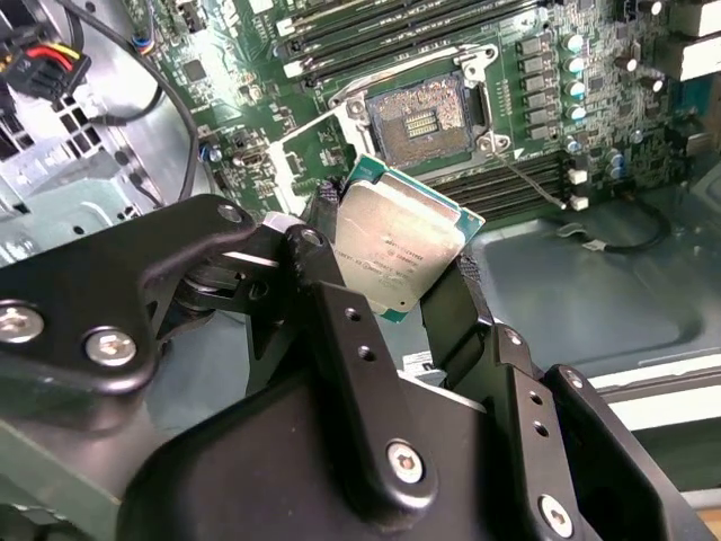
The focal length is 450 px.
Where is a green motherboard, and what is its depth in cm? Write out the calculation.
Position in the image: (456, 90)
Endpoints: (192, 112), (697, 112)
Apparent size = 697 - 192 = 505 px
Real size ≈ 30.9 cm
Distance = focal length × real size / apparent size = 450 × 30.9 / 505 = 27.5 cm
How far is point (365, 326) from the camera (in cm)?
8.7
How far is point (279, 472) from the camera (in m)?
0.060
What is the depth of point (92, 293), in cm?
6.8
